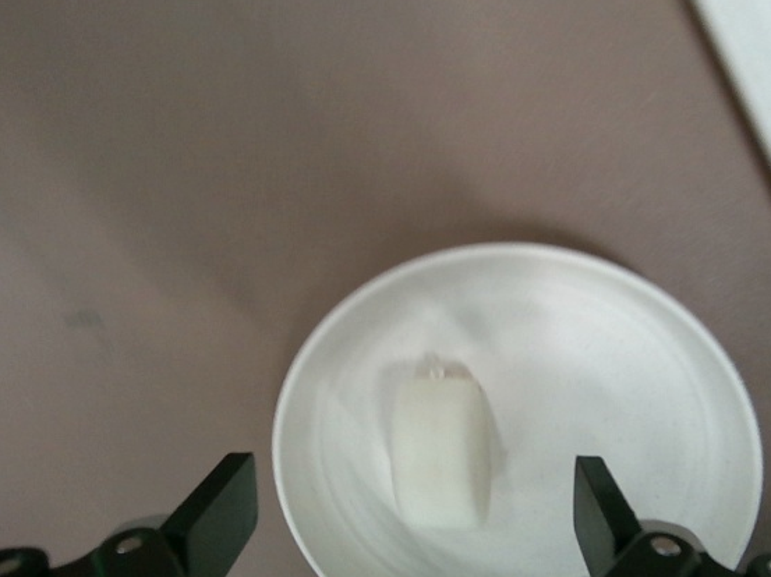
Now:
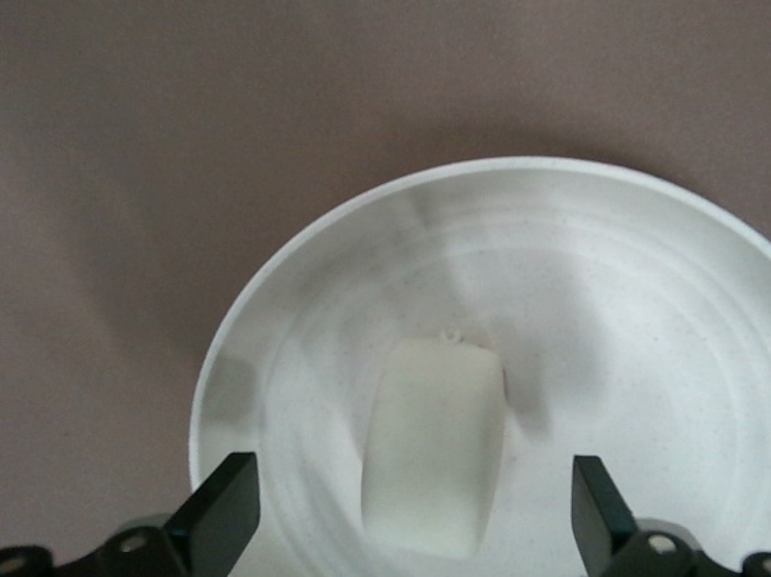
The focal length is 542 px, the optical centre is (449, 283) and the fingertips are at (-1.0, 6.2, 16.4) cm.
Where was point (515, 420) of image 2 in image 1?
[499, 424]
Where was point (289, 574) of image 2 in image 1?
[348, 547]
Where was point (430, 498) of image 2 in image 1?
[438, 488]
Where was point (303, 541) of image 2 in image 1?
[356, 522]
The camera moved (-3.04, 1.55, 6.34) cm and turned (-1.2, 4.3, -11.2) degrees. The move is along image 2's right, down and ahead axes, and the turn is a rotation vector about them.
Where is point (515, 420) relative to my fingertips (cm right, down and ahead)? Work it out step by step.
Match in image 1: (499, 424)
Lens distortion: small
Corrected for the turn = (499, 424) rotated by (1.2, -4.3, 11.2) degrees = (431, 415)
Disparity in x = 431 - 515 = -84 px
Pixels from centre = 431 - 449 = -18 px
Depth = (focal length × move right - pixels from centre × move ahead) / disparity = (542 × (-3.04) - (-18) × 6.34) / (-84) = (-1647.68 - (-114.12)) / (-84) = -1533.56 / (-84) = 18.3 cm
Right of the camera = (x - centre x) × depth / focal length = (515 - 449) × 18.3 / 542 = 2.2 cm
Down from the camera = (y - centre y) × depth / focal length = (420 - 283) × 18.3 / 542 = 4.6 cm
Offset = (right, down, depth) - fingertips = (2.2, 4.6, 18.3) - (-1.0, 6.2, 16.4) = (3.2, -1.6, 1.9) cm
Would the fingertips close on that exact spot? no
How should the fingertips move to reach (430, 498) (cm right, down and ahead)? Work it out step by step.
Match in image 1: (438, 488)
Lens distortion: small
Corrected for the turn = (438, 488) rotated by (1.2, -4.3, 11.2) degrees = (359, 467)
Disparity in x = 359 - 430 = -71 px
Pixels from centre = 359 - 449 = -90 px
Depth = (focal length × move right - pixels from centre × move ahead) / disparity = (542 × (-3.04) - (-90) × 6.34) / (-71) = (-1647.68 - (-570.6)) / (-71) = -1077.08 / (-71) = 15.2 cm
Right of the camera = (x - centre x) × depth / focal length = (430 - 449) × 15.2 / 542 = -0.5 cm
Down from the camera = (y - centre y) × depth / focal length = (498 - 283) × 15.2 / 542 = 6.0 cm
Offset = (right, down, depth) - fingertips = (-0.5, 6.0, 15.2) - (-1.0, 6.2, 16.4) = (0.5, -0.2, -1.2) cm
Would the fingertips close on that exact spot? yes
